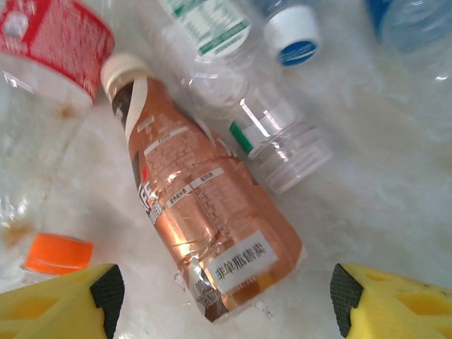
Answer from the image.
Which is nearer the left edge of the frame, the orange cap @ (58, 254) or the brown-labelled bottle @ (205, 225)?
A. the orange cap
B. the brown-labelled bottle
A
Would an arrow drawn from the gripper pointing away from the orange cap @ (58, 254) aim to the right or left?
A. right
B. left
A
